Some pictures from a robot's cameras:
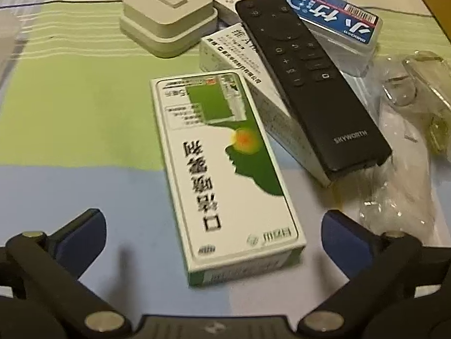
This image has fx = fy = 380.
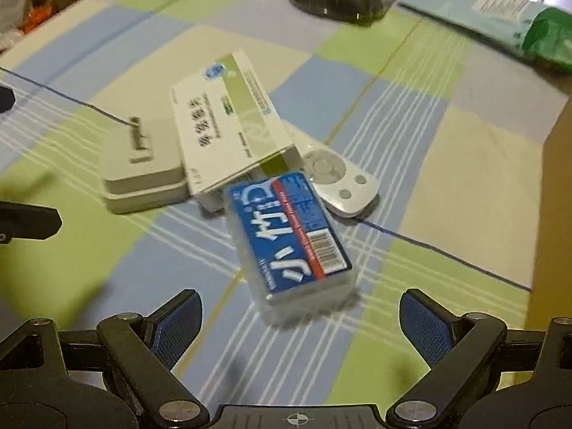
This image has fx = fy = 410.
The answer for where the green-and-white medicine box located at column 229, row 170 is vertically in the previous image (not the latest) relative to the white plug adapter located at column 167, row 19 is down.
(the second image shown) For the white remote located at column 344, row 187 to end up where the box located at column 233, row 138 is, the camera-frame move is 0.071 m to the left, 0.030 m up and 0.010 m back.
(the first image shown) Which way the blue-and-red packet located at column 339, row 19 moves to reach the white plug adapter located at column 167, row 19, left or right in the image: left.
